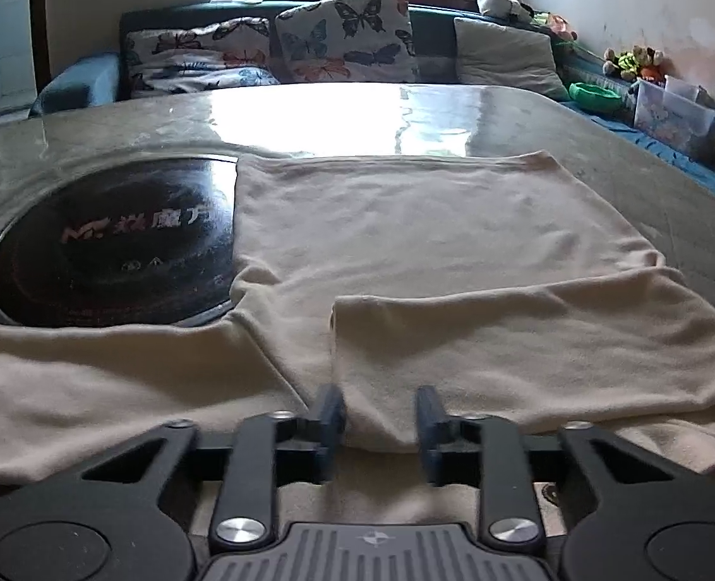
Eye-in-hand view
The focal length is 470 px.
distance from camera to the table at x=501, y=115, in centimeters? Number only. 55.8
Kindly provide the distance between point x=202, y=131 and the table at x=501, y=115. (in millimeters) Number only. 370
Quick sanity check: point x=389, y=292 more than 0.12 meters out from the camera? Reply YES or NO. YES
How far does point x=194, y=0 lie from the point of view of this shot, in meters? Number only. 1.719
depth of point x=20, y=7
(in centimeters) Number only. 256.7
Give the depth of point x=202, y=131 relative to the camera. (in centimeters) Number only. 43.4
